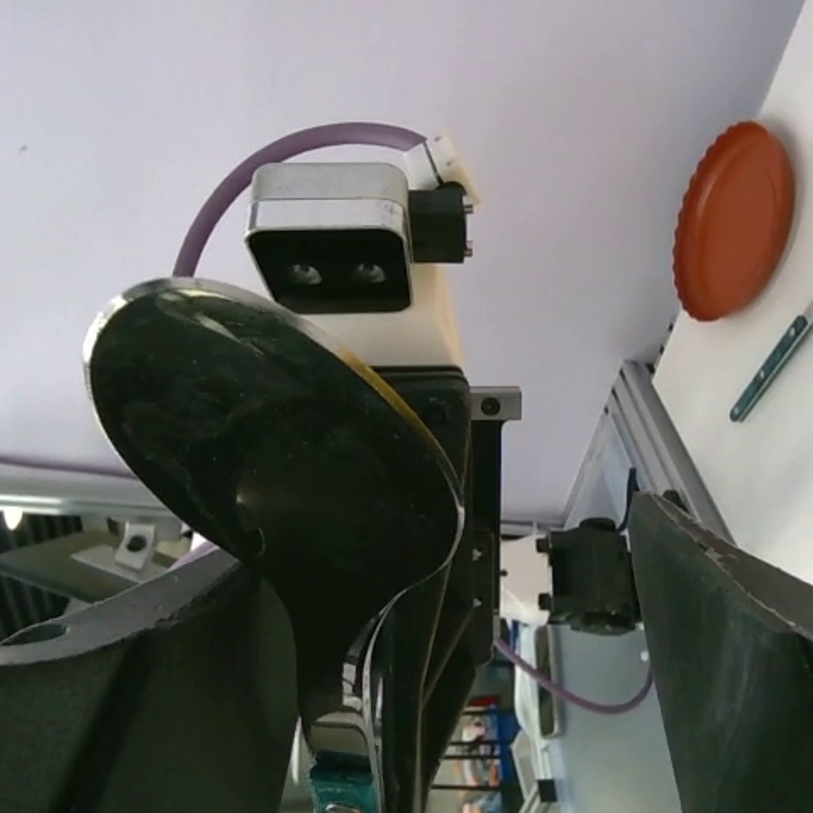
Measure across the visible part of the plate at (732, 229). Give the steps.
Physical span ~ 16.6 cm
Edges: (710, 319), (759, 123)
Span in the image = sqrt((759 - 710)**2 + (319 - 123)**2) = 202 px
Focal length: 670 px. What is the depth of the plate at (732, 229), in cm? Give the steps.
Depth = focal length * physical span / span in the image = 670 * 16.6 / 202 = 55.1 cm
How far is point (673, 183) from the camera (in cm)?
67.9
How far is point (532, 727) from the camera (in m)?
1.007
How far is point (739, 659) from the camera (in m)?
0.083
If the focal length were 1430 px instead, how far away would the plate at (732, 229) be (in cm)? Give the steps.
Depth = focal length * physical span / span in the image = 1430 * 16.6 / 202 = 117.5 cm
